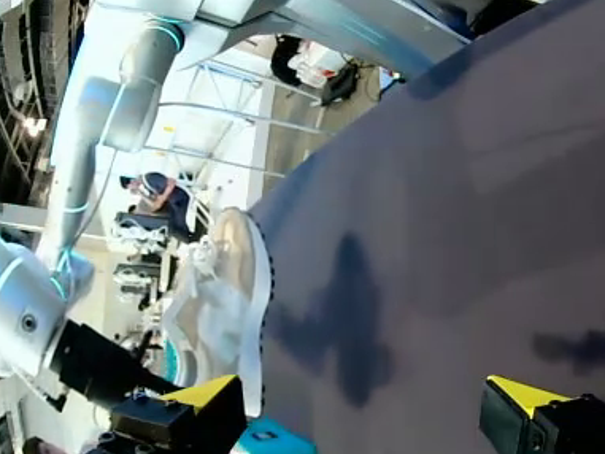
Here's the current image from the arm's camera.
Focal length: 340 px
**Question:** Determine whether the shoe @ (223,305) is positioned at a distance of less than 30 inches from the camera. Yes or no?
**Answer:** Yes.

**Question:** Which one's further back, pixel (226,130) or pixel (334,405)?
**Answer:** Pixel (226,130).

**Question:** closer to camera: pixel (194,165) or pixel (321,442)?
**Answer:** Pixel (321,442).

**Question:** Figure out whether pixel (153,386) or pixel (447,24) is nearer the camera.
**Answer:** Pixel (153,386).

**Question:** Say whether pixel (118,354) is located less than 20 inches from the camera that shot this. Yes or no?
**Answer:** Yes.

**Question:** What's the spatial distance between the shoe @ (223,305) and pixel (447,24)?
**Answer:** 34.0 inches.

